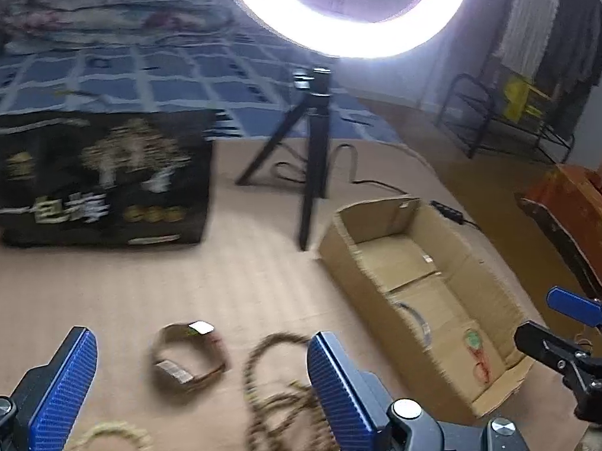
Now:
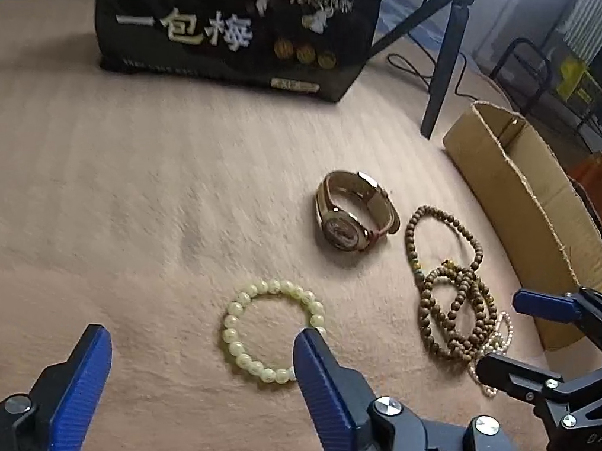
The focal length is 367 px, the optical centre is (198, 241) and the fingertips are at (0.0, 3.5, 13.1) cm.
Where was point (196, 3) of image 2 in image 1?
[56, 187]
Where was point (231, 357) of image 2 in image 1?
out of view
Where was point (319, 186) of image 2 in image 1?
[157, 339]
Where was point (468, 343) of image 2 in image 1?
out of view
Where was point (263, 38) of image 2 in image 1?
[117, 206]
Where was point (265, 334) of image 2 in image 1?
out of view
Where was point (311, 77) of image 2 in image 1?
[168, 230]
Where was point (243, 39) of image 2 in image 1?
[100, 211]
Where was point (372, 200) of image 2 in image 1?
[206, 345]
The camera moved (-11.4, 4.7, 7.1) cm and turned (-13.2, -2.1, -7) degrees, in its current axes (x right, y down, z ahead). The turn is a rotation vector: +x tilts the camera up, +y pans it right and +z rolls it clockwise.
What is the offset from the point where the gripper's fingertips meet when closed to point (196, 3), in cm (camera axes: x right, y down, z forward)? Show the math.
Same point in image 1: (56, 187)
Lens distortion: too large to triangulate
Estimated depth ≈ 24.7 cm
Right of the camera ≈ -0.2 cm
Down from the camera ≈ -18.9 cm
From the fingertips = (right, down, depth) − fingertips = (-0.2, -18.9, 24.7) − (0.0, 3.5, 13.1) = (-0.2, -22.4, 11.6) cm
Between the fingers? no
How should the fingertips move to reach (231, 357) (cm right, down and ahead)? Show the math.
Same point in image 1: out of view, so can't triangulate
Estimated depth ≈ 18.4 cm
Right of the camera ≈ 1.7 cm
Down from the camera ≈ 6.1 cm
From the fingertips = (right, down, depth) − fingertips = (1.7, 6.1, 18.4) − (0.0, 3.5, 13.1) = (1.7, 2.6, 5.3) cm
Between the fingers? no
